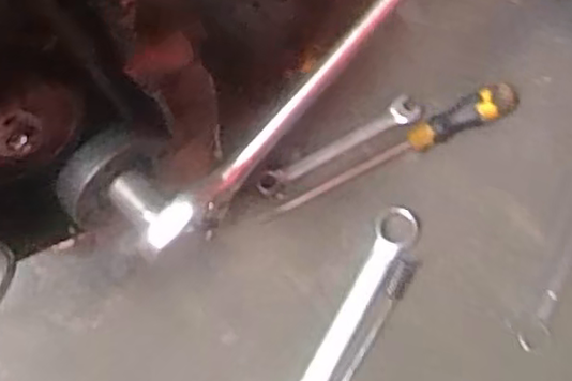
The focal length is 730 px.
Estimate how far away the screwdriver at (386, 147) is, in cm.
65.5
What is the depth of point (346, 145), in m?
0.66
